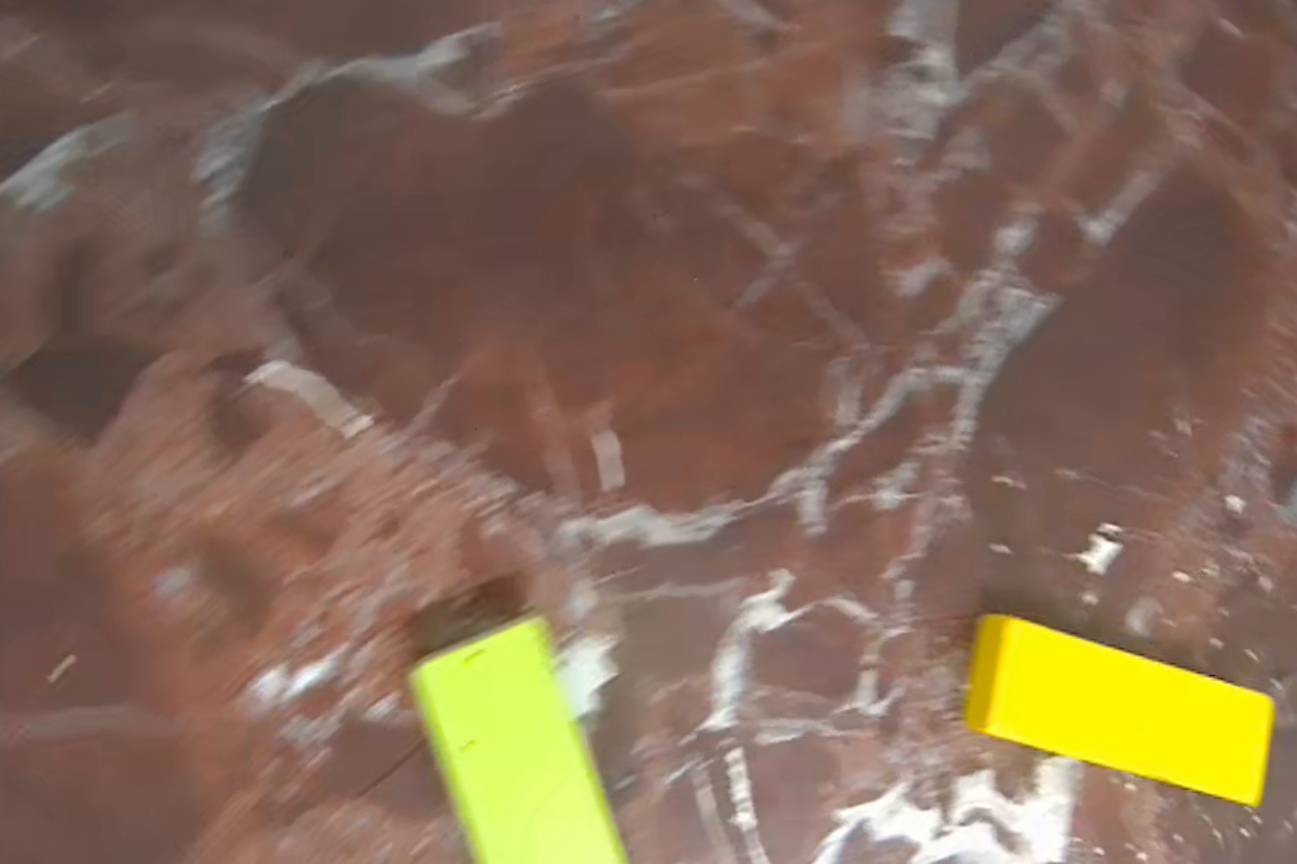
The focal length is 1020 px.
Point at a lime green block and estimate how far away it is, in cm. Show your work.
Pixel: (504, 736)
Endpoints: (453, 798), (585, 750)
Apparent size = √((585 - 453)² + (798 - 750)²) = 140 px
Physical size ≈ 3.1 cm
Depth = focal length · physical size / apparent size = 1020 · 3.1 / 140 = 22.6 cm
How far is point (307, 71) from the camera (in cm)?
24.9
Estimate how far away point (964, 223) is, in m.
0.298
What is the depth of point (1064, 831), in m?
0.290
